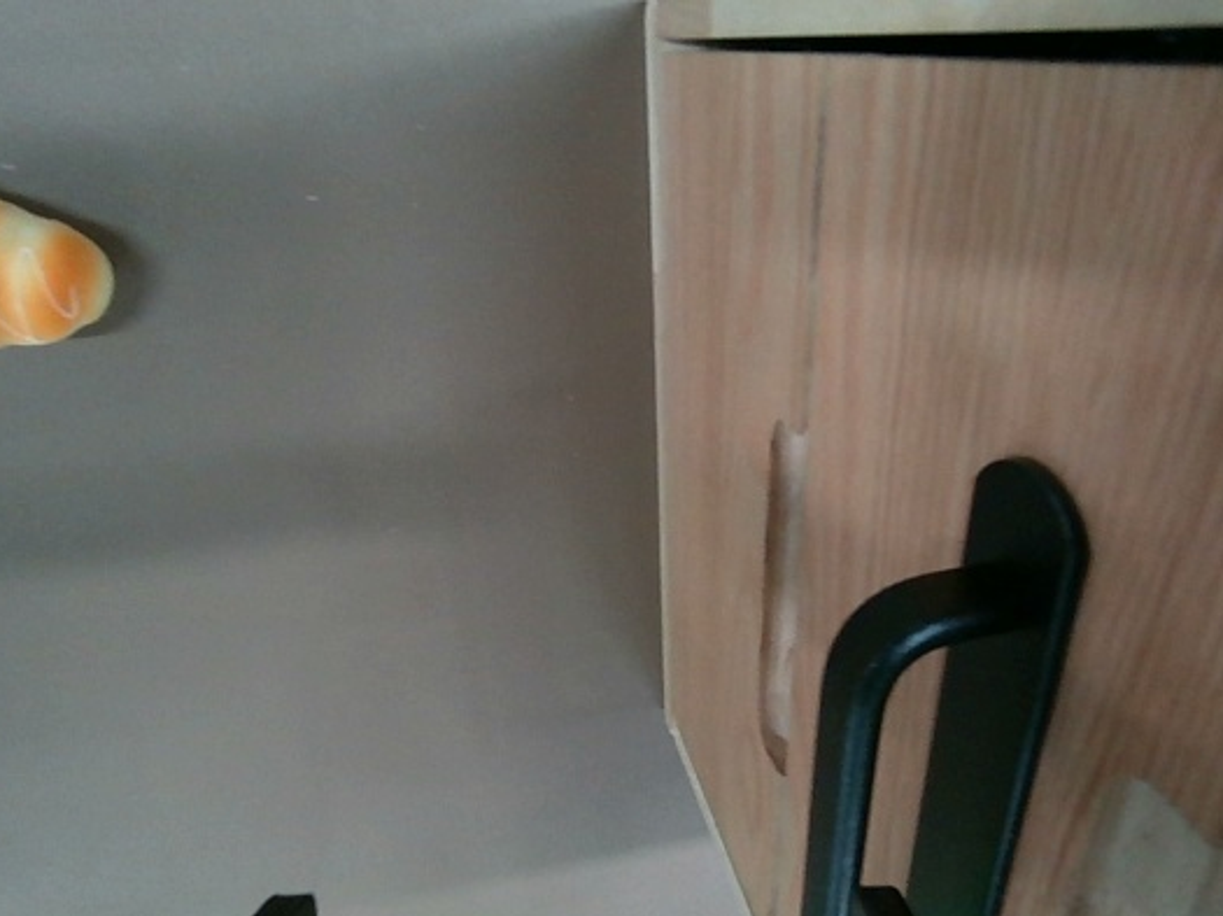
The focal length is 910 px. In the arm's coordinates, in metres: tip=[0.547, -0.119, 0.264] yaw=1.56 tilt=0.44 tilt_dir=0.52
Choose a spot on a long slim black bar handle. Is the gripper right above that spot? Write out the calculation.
Long slim black bar handle: at (835, 800)
Spot straight below the gripper: (471, 386)
Gap right in the image ~ 0.047 m
Gap up in the image ~ 0.009 m (measured parallel to the ground, though from here the point appears below the landing spot)
Image right, in the arm's axes = (cos(yaw), sin(yaw)) = (cos(1.56), sin(1.56)) = (0.011, 1.000)
Image up, in the arm's axes = (-sin(yaw), cos(yaw)) = (-1.000, 0.011)
Move = gap right * image right + gap up * image up = 0.047 * (0.011, 1.000) + 0.009 * (-1.000, 0.011) = (-0.008, 0.047) m
Goal = tip + move = (0.547, -0.119) + (-0.008, 0.047) = (0.539, -0.072) m
Length of the move = sqrt((-0.008)**2 + 0.047**2) = 0.048 m
Lined up (within 0.02 m)? 0.048 >= 0.02, so no
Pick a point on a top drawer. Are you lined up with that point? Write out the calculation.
Top drawer: at (1016, 353)
Spot straight below the gripper: (471, 386)
Gap right in the image ~ 0.079 m
Gap up in the image ~ 0.084 m
Image right, in the arm's axes = (cos(yaw), sin(yaw)) = (cos(1.56), sin(1.56)) = (0.011, 1.000)
Image up, in the arm's axes = (-sin(yaw), cos(yaw)) = (-1.000, 0.011)
Move = gap right * image right + gap up * image up = 0.079 * (0.011, 1.000) + 0.084 * (-1.000, 0.011) = (-0.083, 0.080) m
Goal = tip + move = (0.547, -0.119) + (-0.083, 0.080) = (0.464, -0.039) m
Length of the move = sqrt((-0.083)**2 + 0.080**2) = 0.115 m
Lined up (within 0.02 m)? 0.115 >= 0.02, so no
